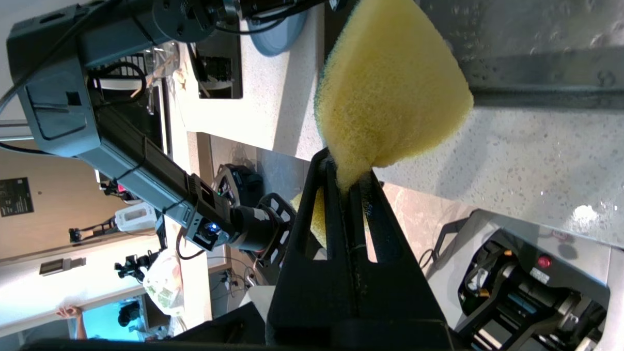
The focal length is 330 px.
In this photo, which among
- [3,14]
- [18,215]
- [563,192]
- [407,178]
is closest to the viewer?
[563,192]

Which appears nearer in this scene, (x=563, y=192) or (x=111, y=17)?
(x=563, y=192)

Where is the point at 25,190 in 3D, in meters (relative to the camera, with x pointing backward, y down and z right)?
(-2.785, 0.128, -2.456)

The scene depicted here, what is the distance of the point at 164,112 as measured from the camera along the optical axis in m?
1.328

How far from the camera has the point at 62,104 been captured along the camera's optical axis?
35.6 centimetres

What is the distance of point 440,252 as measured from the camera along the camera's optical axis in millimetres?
1139

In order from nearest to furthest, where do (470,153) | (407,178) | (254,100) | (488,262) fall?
(470,153)
(407,178)
(254,100)
(488,262)

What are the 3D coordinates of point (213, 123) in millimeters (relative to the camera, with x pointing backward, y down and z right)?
(-946, -148, -284)

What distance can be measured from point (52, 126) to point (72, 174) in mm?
3195

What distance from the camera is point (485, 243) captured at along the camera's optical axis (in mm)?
994

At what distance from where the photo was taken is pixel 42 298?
2.899 metres

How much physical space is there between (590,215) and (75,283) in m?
3.807

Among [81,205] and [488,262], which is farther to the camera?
[81,205]

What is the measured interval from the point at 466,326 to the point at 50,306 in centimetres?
352.3

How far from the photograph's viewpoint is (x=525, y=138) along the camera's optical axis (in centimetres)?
29.3

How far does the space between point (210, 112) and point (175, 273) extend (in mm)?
971

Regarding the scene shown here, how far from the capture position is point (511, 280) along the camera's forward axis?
3.130ft

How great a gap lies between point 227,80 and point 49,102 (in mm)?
506

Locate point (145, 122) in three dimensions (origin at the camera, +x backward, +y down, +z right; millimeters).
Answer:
(-1312, -212, -664)

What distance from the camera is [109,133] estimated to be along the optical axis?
15.57 inches

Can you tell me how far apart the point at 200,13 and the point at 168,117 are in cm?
111.6

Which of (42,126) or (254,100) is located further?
(254,100)

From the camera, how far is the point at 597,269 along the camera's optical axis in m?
0.766
